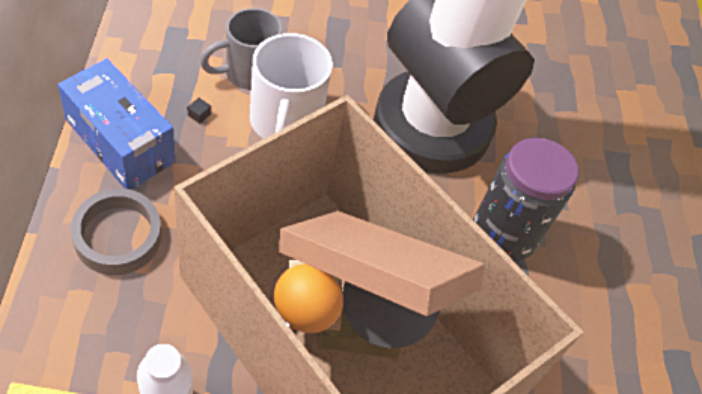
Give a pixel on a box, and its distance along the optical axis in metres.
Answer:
[383, 262], 0.673 metres

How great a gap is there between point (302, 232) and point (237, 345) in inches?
5.68

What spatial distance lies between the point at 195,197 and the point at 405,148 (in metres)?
0.301

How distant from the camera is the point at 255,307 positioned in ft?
2.205

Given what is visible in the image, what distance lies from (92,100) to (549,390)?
568 mm

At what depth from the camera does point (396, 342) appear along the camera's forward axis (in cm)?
74.9

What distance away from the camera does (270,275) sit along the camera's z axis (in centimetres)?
85.2

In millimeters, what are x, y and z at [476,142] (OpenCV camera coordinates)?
(143, -65, 953)

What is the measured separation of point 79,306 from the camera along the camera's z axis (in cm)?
80.2

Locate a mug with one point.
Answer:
(240, 54)

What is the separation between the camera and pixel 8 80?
4.274ft

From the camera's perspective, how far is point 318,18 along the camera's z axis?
1083mm

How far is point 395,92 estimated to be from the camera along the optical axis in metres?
0.979

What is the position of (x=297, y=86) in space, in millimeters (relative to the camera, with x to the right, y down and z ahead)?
(-66, -139, 993)

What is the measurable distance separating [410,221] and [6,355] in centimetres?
42.3

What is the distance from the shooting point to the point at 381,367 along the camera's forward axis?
0.815 meters
